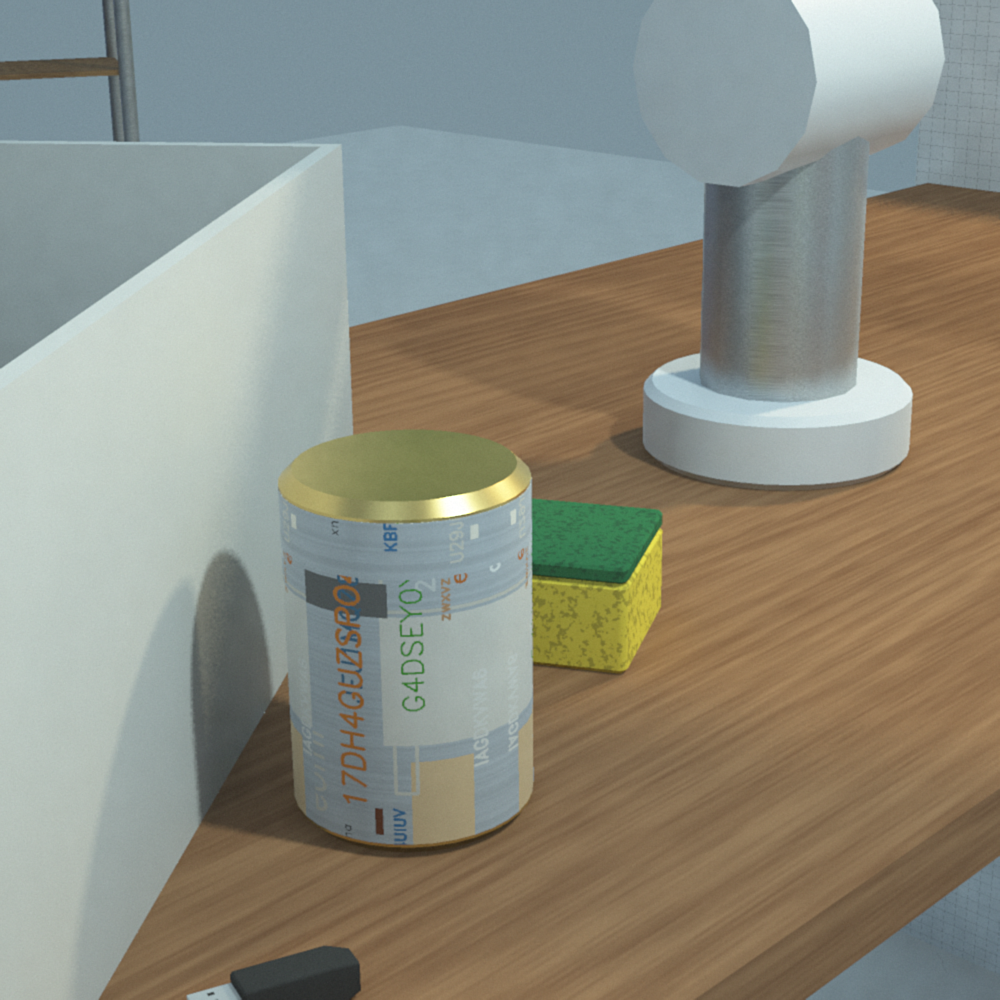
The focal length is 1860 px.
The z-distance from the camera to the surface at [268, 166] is 72 cm.
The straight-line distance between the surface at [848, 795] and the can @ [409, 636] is 16 cm.
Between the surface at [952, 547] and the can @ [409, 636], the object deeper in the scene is the surface at [952, 547].
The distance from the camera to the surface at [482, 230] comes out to 505 cm.
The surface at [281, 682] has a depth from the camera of 66 cm.
